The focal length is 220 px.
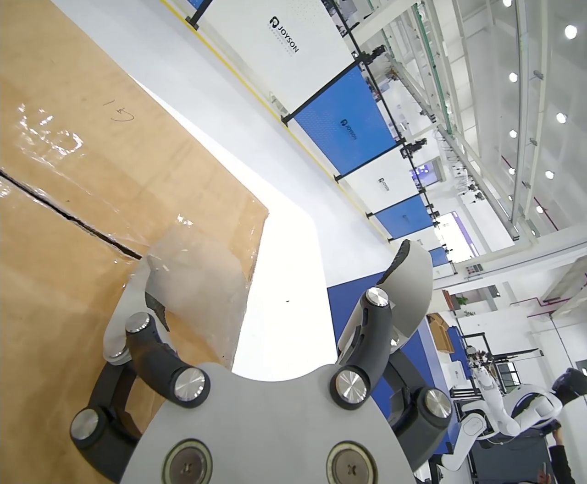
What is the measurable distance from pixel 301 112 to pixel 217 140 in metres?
1.675

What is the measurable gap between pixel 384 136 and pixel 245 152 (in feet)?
7.241

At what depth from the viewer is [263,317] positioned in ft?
1.356

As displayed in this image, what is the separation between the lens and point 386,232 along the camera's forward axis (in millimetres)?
4570

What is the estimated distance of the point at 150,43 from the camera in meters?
1.500

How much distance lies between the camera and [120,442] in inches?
2.52

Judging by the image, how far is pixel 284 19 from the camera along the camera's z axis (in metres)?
2.082

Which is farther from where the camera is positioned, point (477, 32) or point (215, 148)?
point (477, 32)

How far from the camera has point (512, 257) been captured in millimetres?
4908

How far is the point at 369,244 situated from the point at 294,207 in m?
3.427

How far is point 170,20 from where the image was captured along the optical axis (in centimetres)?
180.3

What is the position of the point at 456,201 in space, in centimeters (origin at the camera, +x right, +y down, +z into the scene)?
(474.5, -103.5, 559.3)

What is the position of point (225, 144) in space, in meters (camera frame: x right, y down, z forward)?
(-0.398, -0.733, 1.716)

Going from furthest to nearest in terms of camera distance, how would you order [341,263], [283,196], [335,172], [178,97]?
[335,172], [341,263], [178,97], [283,196]

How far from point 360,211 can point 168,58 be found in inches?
138.71

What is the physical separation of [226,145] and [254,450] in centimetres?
188.4

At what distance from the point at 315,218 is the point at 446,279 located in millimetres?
5403

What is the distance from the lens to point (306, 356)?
18.27 inches

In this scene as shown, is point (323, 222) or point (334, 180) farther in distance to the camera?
point (334, 180)

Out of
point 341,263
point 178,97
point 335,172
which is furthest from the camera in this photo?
point 335,172

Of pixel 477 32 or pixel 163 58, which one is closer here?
pixel 163 58

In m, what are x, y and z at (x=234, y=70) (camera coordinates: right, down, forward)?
(-0.452, -1.846, 2.375)

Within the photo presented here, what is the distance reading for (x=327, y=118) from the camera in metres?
2.889
